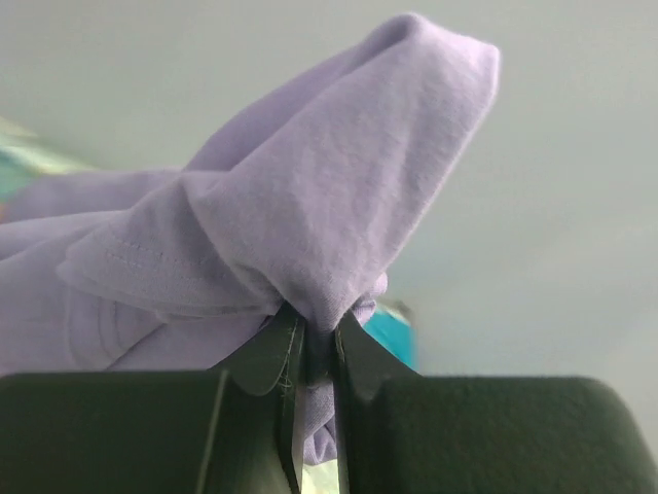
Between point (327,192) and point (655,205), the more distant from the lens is point (655,205).
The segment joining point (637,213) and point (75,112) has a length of 101.4 centimeters.
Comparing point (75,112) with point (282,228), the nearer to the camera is point (282,228).
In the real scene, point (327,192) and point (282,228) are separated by 1.4 centimeters, point to point.
